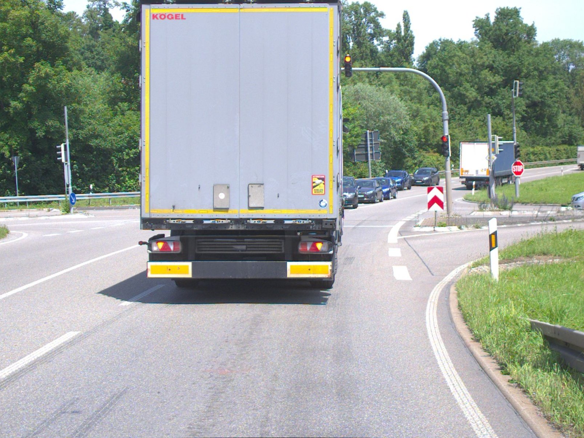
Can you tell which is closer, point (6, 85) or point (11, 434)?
point (11, 434)

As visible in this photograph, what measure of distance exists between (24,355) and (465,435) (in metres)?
5.23

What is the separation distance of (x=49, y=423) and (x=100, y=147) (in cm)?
7145

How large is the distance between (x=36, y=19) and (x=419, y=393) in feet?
220

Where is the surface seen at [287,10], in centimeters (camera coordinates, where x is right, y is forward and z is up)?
(-5, 1564, 259)

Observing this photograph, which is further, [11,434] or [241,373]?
[241,373]

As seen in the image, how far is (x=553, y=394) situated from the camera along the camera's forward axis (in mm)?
8630

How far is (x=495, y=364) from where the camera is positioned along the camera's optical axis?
1069 centimetres

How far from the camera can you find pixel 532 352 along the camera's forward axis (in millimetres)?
10709

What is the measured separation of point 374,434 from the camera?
314 inches

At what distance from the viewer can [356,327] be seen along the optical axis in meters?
13.8

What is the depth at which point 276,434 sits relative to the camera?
7912mm

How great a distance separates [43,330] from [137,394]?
443 cm

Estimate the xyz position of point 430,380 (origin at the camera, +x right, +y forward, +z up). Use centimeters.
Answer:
(112, 1009, -129)

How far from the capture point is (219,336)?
42.5 feet

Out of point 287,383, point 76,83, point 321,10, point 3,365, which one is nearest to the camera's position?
point 287,383

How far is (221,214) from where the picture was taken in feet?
51.6

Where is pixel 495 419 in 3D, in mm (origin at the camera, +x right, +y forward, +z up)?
(1359, 8387, -1333)

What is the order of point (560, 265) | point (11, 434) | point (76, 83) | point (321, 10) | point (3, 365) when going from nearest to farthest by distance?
point (11, 434)
point (3, 365)
point (321, 10)
point (560, 265)
point (76, 83)

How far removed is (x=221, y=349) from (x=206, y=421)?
3.74 m

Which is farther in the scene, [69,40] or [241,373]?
[69,40]

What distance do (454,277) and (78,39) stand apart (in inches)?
2339

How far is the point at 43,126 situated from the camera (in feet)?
243
